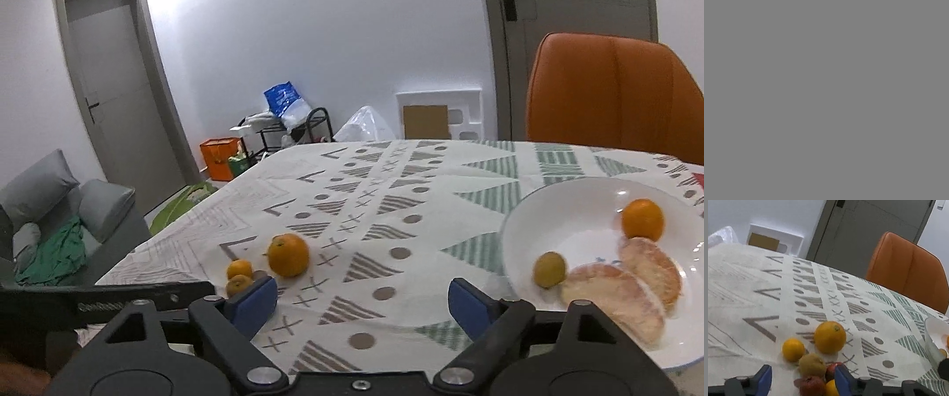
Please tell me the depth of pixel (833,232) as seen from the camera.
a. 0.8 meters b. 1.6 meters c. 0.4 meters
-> b.
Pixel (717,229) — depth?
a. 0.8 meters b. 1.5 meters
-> b.
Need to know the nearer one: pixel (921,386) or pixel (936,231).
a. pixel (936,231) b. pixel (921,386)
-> b.
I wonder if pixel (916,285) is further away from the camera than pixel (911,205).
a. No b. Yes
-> a.
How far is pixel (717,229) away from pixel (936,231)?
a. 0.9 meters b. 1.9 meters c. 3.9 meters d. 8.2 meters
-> b.
